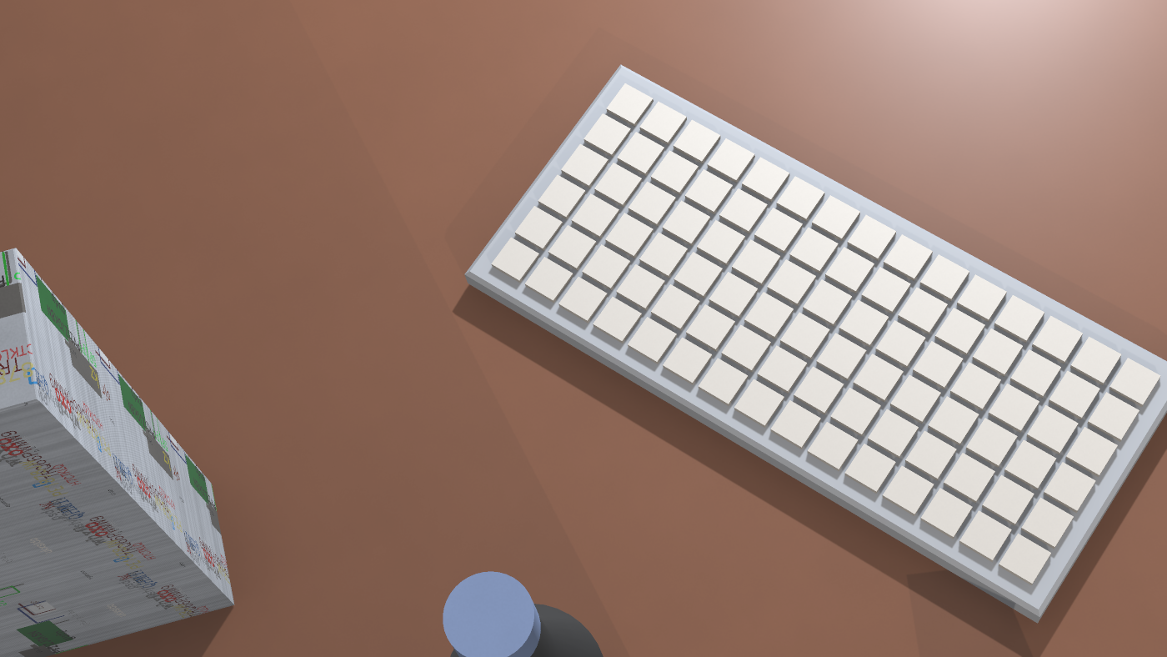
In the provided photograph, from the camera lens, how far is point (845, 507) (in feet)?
3.00

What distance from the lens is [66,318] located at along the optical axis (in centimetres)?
76.6

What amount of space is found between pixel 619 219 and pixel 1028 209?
18.9 cm

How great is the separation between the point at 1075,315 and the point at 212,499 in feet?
1.30

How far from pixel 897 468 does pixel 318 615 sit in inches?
10.35

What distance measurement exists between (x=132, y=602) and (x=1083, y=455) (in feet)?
1.35

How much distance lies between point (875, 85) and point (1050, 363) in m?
0.17

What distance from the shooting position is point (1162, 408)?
35.75 inches

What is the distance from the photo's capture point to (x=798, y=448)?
0.92 meters

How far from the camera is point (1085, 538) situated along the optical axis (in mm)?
890

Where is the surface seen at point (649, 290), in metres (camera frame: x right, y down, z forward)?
(0.030, -0.017, 0.952)

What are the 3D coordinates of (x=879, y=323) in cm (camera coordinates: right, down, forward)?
(13.2, -0.2, 93.4)

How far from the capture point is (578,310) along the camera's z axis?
951 mm

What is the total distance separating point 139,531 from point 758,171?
1.087 feet

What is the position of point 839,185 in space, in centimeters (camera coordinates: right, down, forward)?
(11.8, -6.6, 96.6)

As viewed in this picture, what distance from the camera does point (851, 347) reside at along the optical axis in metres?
0.93

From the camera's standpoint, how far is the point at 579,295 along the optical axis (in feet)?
3.13

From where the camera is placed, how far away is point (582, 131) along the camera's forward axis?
0.99 meters

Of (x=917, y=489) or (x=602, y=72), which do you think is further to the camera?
(x=602, y=72)

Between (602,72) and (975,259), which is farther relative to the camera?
(602,72)
